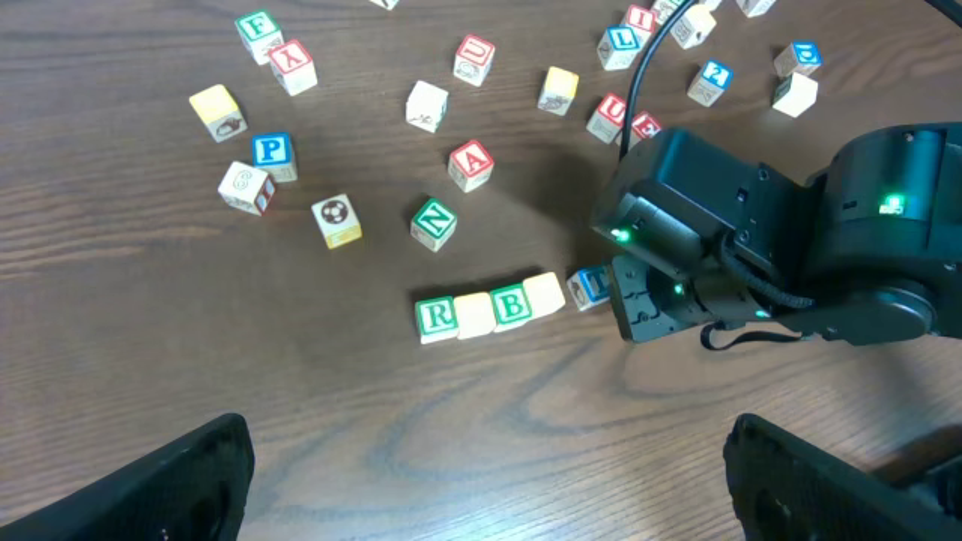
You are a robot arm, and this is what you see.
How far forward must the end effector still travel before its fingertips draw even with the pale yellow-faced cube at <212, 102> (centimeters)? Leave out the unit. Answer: 36.3
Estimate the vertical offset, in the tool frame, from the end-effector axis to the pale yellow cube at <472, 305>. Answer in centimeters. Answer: down: 12.7
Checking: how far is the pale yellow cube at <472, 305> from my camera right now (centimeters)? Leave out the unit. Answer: 39.6
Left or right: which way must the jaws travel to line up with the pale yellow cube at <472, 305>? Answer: left
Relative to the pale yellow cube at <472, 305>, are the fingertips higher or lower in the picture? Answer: lower
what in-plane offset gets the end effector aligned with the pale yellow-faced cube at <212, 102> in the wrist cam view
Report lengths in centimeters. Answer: left: 23.3, then up: 1.9
